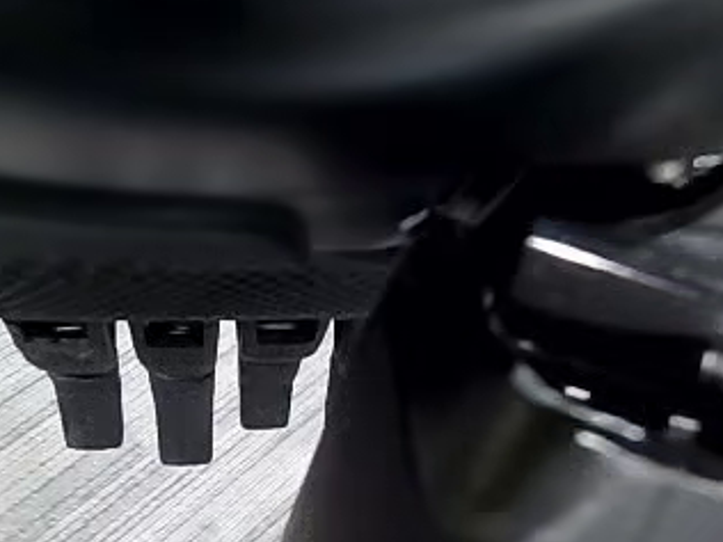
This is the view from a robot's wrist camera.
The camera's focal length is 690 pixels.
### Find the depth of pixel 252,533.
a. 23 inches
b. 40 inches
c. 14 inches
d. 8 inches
a

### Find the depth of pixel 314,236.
3 inches.

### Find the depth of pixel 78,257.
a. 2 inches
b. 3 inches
b

